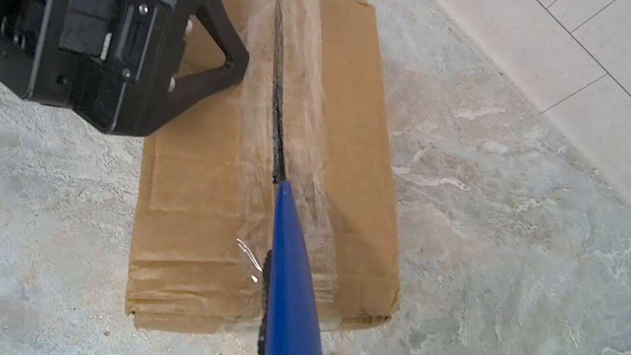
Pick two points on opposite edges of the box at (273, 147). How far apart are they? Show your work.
True span: about 12.5 cm
Opposite edges: (143, 147), (389, 147)
Span in the image = 389 - 143 = 246 px
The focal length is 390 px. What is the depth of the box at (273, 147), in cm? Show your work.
Distance from the camera = focal length * true span / span in the image = 390 * 12.5 / 246 = 19.8 cm
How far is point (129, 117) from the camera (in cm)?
13.9
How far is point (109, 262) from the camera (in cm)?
30.3
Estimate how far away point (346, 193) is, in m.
0.194
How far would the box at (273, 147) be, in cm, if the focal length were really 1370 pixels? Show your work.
Distance from the camera = focal length * true span / span in the image = 1370 * 12.5 / 246 = 69.6 cm
